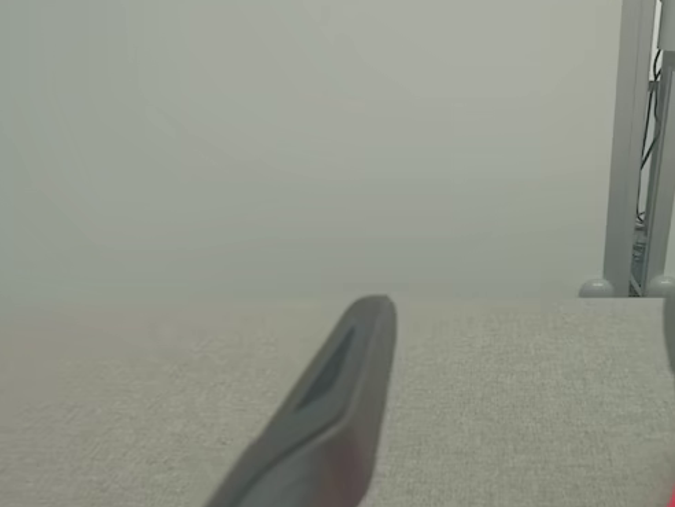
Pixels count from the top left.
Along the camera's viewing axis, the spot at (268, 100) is 0.749 meters out.
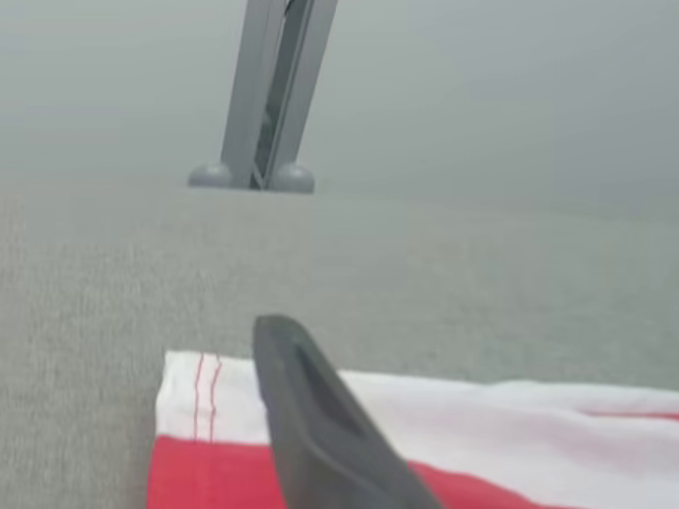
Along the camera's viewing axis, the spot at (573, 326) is 0.332 meters out.
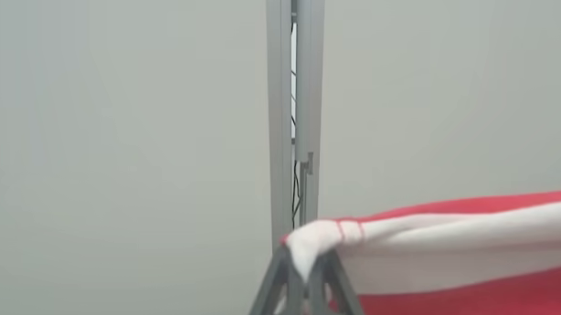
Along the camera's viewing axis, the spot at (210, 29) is 0.638 meters out.
